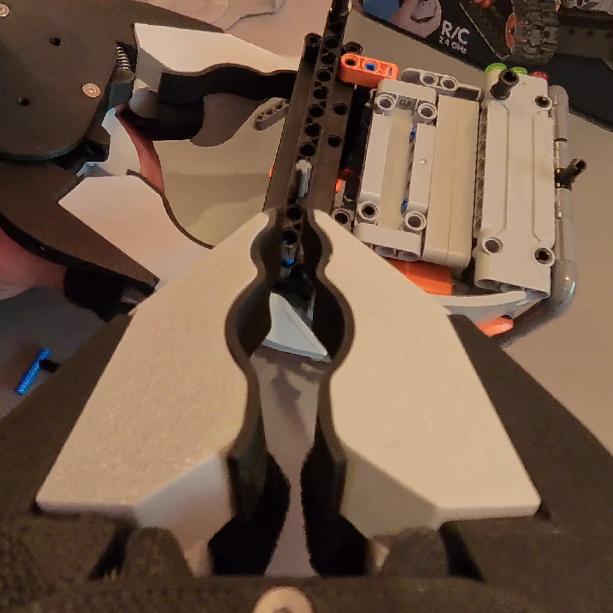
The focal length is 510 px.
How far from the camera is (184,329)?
91mm

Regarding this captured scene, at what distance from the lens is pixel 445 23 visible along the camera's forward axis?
13.63 inches

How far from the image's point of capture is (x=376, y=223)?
6.86 inches

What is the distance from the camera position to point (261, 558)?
0.682ft

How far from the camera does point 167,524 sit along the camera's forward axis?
67 mm

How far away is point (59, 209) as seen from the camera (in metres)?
0.158

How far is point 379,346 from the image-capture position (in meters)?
0.089

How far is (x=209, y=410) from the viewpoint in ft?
0.251

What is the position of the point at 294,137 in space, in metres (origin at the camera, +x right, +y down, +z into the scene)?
(-0.005, -0.065, 0.191)

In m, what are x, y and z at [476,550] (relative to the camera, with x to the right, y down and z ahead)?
(0.019, 0.028, 0.063)

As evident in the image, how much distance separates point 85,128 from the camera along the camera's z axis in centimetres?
16.6
